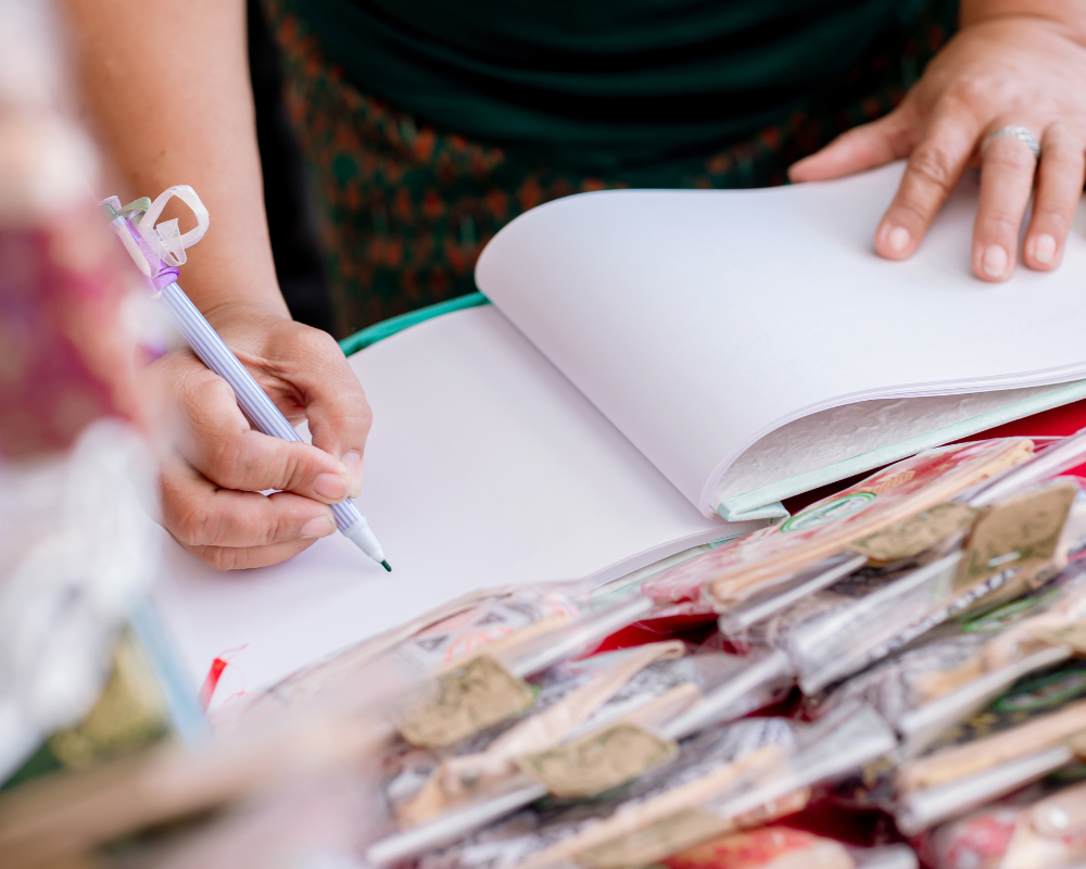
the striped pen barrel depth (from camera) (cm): 43.9
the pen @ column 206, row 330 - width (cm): 0.9
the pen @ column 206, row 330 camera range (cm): 43.3
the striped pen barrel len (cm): 11.0
